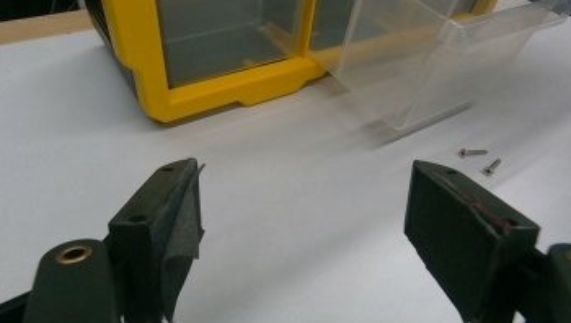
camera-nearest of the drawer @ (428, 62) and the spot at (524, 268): The spot at (524, 268).
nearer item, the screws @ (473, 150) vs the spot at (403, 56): The spot at (403, 56).
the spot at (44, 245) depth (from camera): 7.1 inches.
